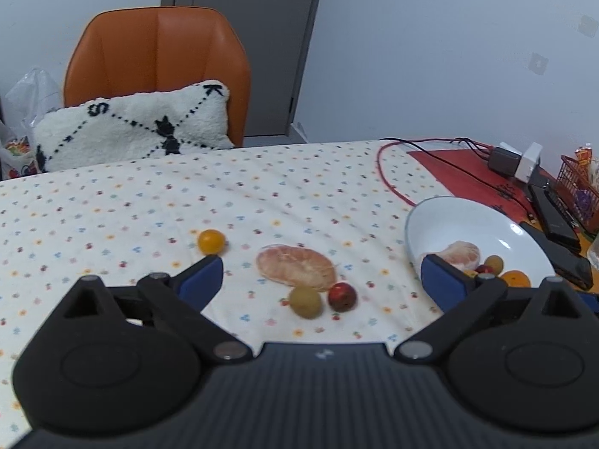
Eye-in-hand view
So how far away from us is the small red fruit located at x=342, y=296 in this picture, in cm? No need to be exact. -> 25 cm
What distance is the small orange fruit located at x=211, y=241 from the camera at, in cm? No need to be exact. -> 27 cm
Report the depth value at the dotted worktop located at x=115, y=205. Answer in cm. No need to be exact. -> 30 cm
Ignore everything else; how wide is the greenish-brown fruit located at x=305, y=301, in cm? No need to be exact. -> 3 cm
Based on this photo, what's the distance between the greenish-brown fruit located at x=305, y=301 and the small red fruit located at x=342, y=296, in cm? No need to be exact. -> 3 cm
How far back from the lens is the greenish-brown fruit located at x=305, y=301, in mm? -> 242 mm
